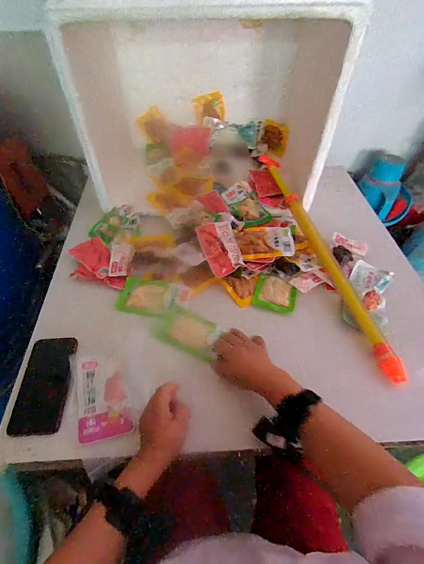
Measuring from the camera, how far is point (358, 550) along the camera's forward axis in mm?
255

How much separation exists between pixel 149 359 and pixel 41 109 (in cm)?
94.8

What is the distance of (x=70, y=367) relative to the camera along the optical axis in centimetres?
46.7

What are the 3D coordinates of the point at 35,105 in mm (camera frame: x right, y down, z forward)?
(-566, -555, 945)

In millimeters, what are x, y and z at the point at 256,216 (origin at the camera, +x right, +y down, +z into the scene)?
(103, -152, 711)

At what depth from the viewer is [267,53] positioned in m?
0.785

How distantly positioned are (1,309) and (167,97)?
738 millimetres

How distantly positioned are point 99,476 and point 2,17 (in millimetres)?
1151

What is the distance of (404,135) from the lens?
3.671 feet

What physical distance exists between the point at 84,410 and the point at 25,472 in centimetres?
10.9

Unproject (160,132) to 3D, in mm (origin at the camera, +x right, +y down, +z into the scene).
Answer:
(-154, -429, 876)

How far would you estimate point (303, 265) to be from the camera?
61.6cm

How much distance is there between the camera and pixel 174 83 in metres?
0.810

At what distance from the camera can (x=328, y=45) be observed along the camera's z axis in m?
0.746

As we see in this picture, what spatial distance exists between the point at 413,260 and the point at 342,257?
28.57 inches

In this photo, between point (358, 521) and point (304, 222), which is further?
point (304, 222)

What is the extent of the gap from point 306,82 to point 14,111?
33.75 inches

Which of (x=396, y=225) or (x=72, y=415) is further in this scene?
(x=396, y=225)

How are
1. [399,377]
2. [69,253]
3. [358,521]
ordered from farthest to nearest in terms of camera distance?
[69,253]
[399,377]
[358,521]

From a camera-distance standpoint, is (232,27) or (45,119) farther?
(45,119)

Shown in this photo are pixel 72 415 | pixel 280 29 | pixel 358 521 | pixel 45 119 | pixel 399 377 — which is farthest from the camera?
pixel 45 119

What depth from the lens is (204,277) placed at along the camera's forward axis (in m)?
0.598

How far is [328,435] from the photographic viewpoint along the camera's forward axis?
350mm
